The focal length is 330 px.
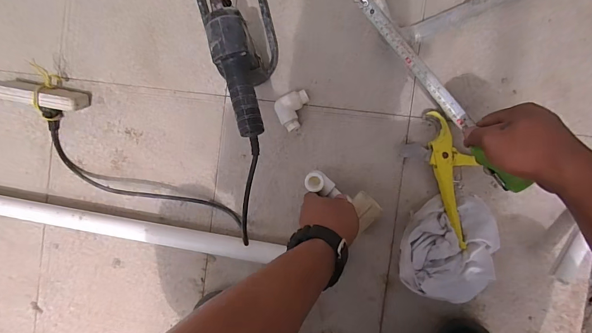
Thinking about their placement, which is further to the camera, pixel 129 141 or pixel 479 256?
pixel 129 141

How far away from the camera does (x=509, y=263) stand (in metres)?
0.531

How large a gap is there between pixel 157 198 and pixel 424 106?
47.0 cm

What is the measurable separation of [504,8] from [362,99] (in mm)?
256

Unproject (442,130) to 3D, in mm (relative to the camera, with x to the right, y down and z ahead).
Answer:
(225, -55, 510)

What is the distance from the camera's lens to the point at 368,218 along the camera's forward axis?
484 millimetres

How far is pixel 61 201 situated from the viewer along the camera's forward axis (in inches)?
23.48

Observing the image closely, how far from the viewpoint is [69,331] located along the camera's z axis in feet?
2.012

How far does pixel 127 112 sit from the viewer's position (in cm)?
58.0

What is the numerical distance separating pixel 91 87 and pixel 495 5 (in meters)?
0.679

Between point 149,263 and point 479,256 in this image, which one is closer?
point 479,256

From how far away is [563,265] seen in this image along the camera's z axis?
46.6 cm

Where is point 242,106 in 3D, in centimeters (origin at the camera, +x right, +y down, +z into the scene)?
(-6.8, -7.7, 42.7)

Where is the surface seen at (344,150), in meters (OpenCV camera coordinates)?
(0.080, -0.026, 0.542)

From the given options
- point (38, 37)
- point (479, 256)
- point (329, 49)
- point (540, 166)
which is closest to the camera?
point (540, 166)

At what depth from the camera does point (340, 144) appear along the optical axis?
0.543 metres

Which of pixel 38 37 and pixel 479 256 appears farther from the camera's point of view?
pixel 38 37

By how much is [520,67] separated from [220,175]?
20.23 inches

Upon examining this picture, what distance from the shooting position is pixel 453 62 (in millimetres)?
531

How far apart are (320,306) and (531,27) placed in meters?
0.562

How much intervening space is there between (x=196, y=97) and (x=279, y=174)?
0.634ft

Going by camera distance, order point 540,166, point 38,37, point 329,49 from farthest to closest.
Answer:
point 38,37, point 329,49, point 540,166

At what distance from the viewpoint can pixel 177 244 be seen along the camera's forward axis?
1.821 ft
